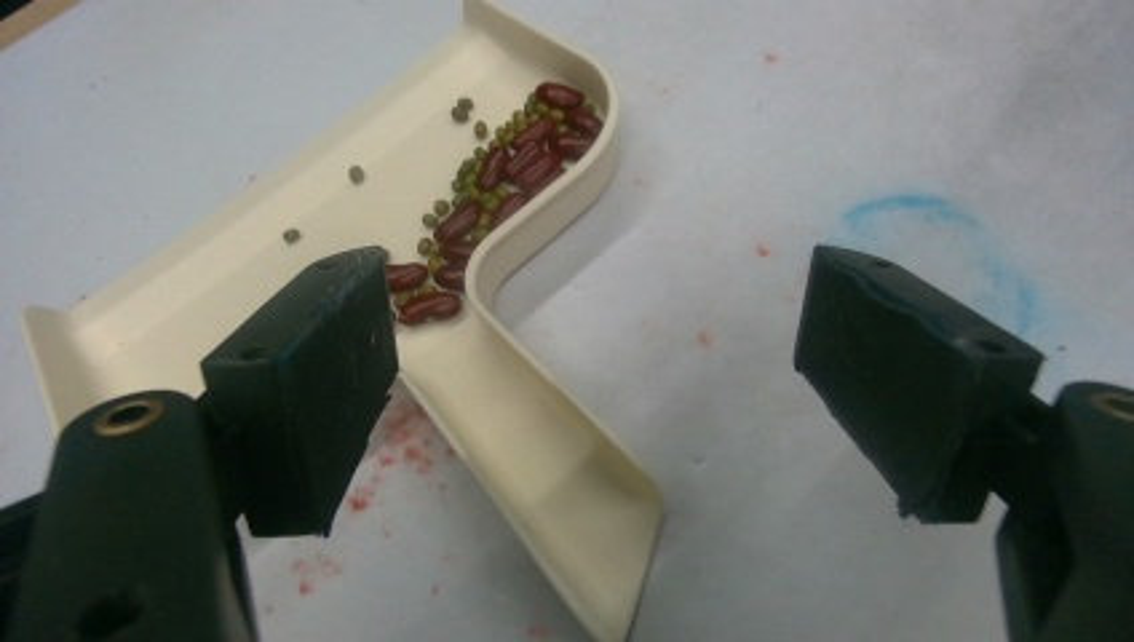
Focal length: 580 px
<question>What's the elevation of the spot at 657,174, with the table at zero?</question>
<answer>0mm</answer>
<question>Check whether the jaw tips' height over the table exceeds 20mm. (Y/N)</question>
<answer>Y</answer>
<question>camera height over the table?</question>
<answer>132mm</answer>
